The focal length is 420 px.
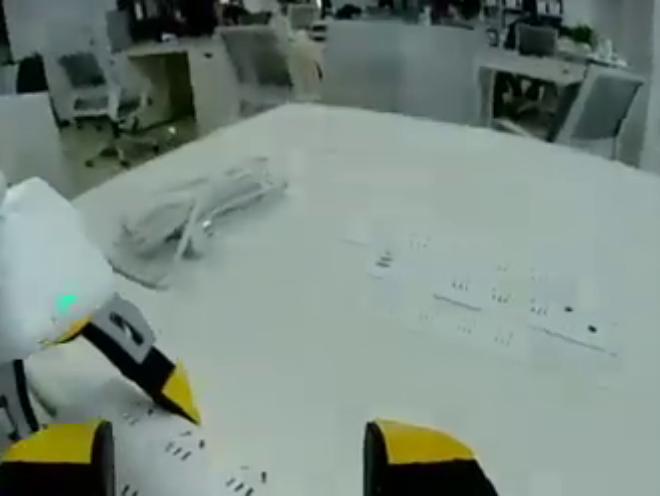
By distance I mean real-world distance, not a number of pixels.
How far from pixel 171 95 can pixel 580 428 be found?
3309mm

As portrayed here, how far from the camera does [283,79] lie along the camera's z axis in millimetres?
1756

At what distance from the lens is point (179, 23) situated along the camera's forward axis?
386.3 centimetres

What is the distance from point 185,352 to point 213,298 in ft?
0.240

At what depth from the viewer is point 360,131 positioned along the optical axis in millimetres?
820

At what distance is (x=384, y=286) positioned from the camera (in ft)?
1.339

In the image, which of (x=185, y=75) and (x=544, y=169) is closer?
(x=544, y=169)

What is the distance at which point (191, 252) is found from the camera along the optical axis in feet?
1.476

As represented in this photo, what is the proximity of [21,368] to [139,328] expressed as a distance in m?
0.077

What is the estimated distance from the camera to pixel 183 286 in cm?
40.1

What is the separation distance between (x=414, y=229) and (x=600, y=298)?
0.237 m

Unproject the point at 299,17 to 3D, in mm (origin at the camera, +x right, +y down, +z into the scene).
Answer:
(-192, -2140, 3527)

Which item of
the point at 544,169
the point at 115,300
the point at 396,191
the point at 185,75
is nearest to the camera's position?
the point at 115,300

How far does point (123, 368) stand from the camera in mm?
230

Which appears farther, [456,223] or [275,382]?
[456,223]

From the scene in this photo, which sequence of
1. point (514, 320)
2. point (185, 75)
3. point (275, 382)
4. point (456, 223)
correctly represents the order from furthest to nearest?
point (185, 75) → point (456, 223) → point (514, 320) → point (275, 382)

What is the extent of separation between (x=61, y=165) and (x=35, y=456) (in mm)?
2254

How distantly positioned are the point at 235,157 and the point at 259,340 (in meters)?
0.441

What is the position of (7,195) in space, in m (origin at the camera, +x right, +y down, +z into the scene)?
(-0.125, -0.021, 0.130)

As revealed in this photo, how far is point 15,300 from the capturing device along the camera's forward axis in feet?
0.409

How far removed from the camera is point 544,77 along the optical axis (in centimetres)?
181.9

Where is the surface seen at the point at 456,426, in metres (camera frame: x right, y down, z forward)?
(0.094, 0.124, 0.273)

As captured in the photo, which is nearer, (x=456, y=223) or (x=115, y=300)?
(x=115, y=300)
